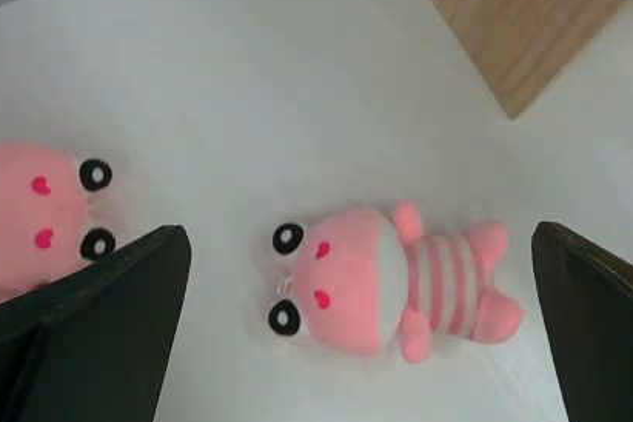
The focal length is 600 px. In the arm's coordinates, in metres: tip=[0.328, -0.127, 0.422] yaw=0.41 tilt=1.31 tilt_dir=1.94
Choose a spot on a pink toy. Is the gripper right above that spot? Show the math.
Pink toy: pixel (368, 284)
Spot straight below the gripper: (296, 380)
Offset right in the image ≈ 0.049 m
Offset up in the image ≈ 0.063 m
Image right, in the arm's axes = (cos(yaw), sin(yaw)) = (cos(0.41), sin(0.41)) = (0.917, 0.399)
Image up, in the arm's axes = (-sin(yaw), cos(yaw)) = (-0.399, 0.917)
Move = offset right × image right + offset up × image up = 0.049 × (0.917, 0.399) + 0.063 × (-0.399, 0.917) = (0.020, 0.077) m
Goal = tip + move = (0.328, -0.127) + (0.020, 0.077) = (0.348, -0.050) m
Length of the move = √(0.020² + 0.077²) = 0.080 m
Lined up (within 0.02 m)? 0.080 ≥ 0.02, so no
